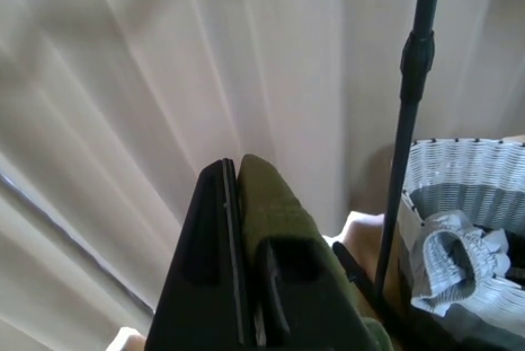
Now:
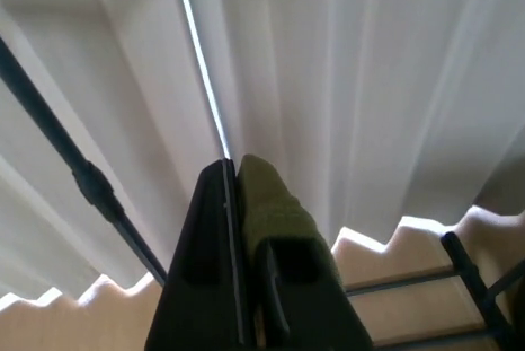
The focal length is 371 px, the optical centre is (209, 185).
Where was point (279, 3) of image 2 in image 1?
[51, 95]
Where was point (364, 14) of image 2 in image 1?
[144, 83]
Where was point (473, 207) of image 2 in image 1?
[352, 213]
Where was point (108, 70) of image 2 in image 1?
out of view
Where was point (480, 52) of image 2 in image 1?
[272, 89]
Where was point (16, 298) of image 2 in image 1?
out of view
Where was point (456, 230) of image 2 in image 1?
[342, 239]
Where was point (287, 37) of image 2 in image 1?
[75, 121]
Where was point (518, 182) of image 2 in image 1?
[373, 183]
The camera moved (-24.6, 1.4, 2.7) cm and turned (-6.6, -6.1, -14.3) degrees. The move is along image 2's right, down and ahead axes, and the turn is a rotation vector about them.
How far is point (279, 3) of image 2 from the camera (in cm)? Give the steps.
In image 1: (51, 95)
Lens distortion: small
Without the rotation = (51, 95) rotated by (6.6, 6.1, 14.3) degrees = (122, 21)
Shift in x = 122 - 279 = -157 px
Pixels from centre = 122 - 209 = -87 px
Depth = (focal length * move right - pixels from centre * move ahead) / shift = (371 * (-24.6) - (-87) * 2.7) / (-157) = (-9126.6 - (-234.9)) / (-157) = -8891.7 / (-157) = 56.6 cm
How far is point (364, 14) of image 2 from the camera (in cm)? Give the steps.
In image 1: (144, 83)
Lens distortion: small
Without the rotation = (144, 83) rotated by (6.6, 6.1, 14.3) degrees = (215, 28)
Shift in x = 215 - 364 = -149 px
Pixels from centre = 215 - 209 = 6 px
Depth = (focal length * move right - pixels from centre * move ahead) / shift = (371 * (-24.6) - 6 * 2.7) / (-149) = (-9126.6 - 16.2) / (-149) = -9142.8 / (-149) = 61.4 cm
